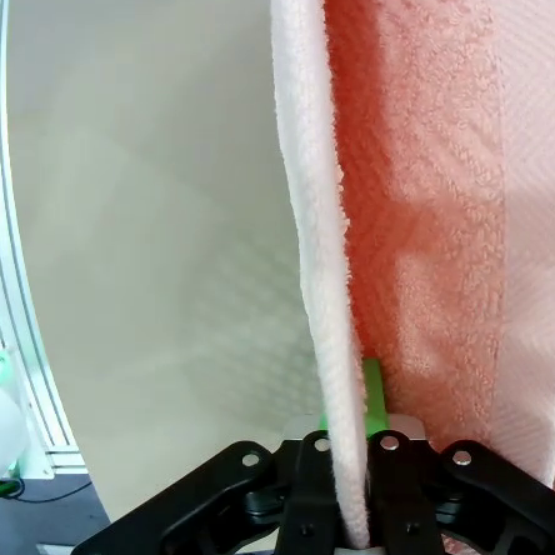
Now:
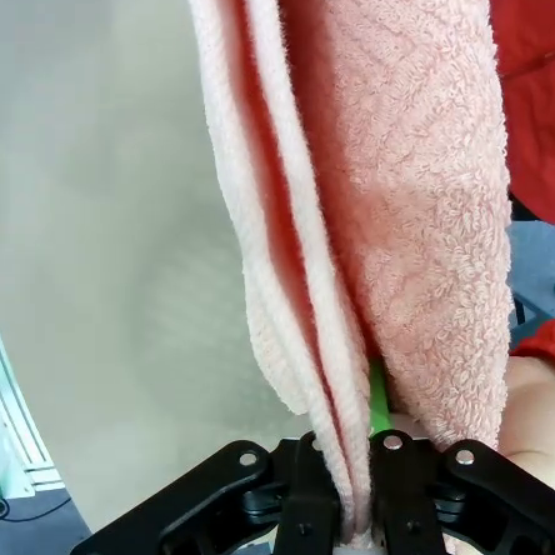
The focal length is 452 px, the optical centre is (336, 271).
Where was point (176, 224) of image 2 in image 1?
[239, 216]
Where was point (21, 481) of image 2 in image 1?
[41, 463]
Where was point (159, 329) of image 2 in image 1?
[209, 324]
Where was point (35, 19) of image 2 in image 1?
out of view
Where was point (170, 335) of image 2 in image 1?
[220, 332]
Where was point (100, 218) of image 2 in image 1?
[157, 202]
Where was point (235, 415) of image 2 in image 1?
[279, 419]
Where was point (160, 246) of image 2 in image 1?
[219, 238]
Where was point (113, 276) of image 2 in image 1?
[165, 265]
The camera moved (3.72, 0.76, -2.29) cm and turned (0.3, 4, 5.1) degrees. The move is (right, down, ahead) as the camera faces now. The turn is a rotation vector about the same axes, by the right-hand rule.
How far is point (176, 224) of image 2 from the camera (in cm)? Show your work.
Same point in image 1: (239, 216)
Lens distortion: too large to triangulate
Estimated depth: about 46.4 cm
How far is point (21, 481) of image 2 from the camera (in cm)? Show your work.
Same point in image 1: (41, 463)
Lens distortion: too large to triangulate
Estimated depth: about 58.3 cm
